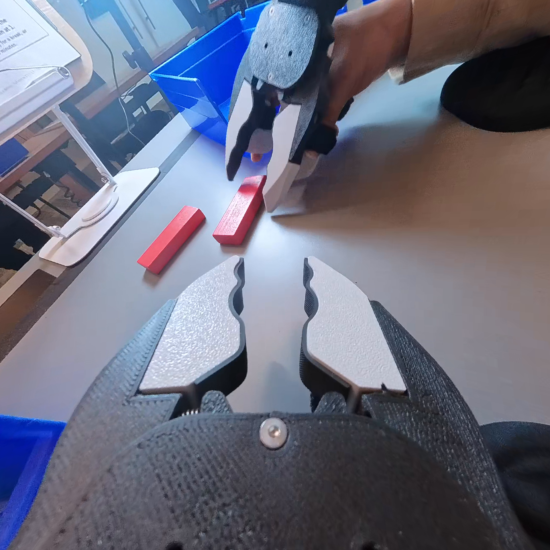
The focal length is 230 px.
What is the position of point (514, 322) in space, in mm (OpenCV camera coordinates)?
(128, 25, 124)

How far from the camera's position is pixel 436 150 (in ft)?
0.687

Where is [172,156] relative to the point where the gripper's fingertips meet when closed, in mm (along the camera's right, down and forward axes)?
(-199, -220, 301)

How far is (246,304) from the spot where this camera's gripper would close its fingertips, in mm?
64

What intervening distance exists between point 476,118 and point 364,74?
0.106 metres

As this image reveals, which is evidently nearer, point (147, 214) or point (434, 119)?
point (434, 119)

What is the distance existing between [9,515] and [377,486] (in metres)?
0.177

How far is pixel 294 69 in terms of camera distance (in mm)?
174

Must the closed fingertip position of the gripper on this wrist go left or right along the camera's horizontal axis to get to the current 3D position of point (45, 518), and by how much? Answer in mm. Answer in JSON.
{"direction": "left", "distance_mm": 41}

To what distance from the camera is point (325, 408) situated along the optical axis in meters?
0.058

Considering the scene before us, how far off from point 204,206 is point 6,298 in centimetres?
36.5

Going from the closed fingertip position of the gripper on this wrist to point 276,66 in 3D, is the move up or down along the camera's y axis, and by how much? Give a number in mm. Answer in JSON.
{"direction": "up", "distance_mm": 158}

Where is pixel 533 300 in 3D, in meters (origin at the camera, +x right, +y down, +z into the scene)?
(0.140, 0.014, 0.125)

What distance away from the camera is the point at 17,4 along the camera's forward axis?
29.0 cm

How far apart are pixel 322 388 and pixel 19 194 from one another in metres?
1.781

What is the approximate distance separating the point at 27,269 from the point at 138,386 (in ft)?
1.712

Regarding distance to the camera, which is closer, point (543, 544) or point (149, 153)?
point (543, 544)

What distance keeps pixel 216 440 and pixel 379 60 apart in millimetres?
283

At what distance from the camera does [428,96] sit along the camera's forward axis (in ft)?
0.842

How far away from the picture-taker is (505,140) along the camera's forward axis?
188 mm

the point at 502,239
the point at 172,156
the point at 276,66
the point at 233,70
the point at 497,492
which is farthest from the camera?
the point at 233,70

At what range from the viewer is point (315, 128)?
7.32 inches

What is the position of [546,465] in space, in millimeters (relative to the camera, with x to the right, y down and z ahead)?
(97, 69, 83)

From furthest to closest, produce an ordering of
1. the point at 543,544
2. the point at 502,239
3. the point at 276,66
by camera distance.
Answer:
the point at 276,66, the point at 502,239, the point at 543,544

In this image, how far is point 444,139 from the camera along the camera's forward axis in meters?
0.214

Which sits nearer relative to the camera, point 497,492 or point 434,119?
point 497,492

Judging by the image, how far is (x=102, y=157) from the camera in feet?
5.268
